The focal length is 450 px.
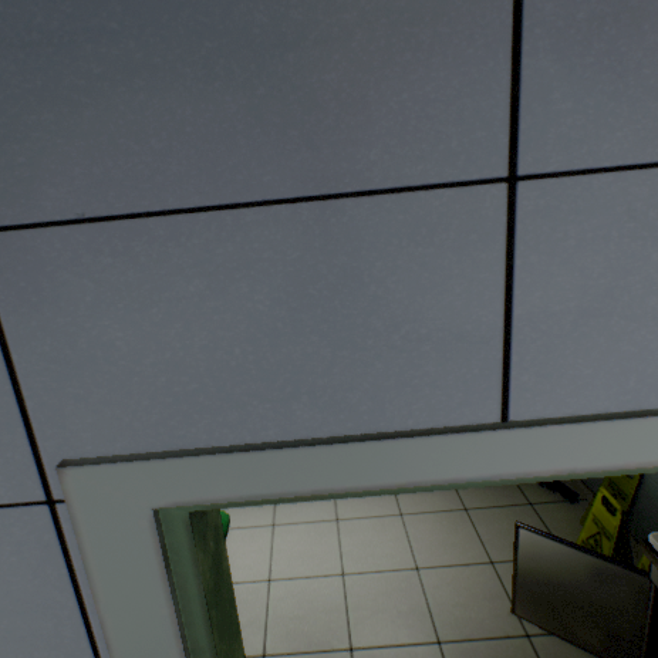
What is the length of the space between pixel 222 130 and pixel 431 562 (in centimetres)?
333

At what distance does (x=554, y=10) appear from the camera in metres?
0.60

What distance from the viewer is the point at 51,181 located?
24.9 inches

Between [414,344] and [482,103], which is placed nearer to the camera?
[482,103]

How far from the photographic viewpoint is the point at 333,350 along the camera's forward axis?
0.75m

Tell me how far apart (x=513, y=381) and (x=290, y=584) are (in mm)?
2902

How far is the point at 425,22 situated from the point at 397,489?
744 mm

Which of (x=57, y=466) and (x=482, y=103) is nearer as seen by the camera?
(x=482, y=103)

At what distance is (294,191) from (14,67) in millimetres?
418

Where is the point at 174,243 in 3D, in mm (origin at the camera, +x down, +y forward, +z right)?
(-131, 674, -238)

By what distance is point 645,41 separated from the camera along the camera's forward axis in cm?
63

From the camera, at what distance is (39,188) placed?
2.08 feet

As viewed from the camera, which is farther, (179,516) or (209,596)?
(209,596)

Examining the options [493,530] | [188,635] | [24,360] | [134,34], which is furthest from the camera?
[493,530]

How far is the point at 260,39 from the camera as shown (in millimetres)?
590

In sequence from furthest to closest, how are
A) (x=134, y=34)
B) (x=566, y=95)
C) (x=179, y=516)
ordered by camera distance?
(x=179, y=516), (x=566, y=95), (x=134, y=34)

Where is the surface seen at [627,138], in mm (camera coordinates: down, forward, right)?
(-276, 667, 428)

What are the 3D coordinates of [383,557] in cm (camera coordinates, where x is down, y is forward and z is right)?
(159, 330, 36)

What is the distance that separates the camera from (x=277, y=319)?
0.73 metres

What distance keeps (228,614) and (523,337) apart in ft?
2.98

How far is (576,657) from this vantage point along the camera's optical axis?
8.65ft

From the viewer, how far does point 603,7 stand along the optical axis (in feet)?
1.99

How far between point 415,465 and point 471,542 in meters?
3.01
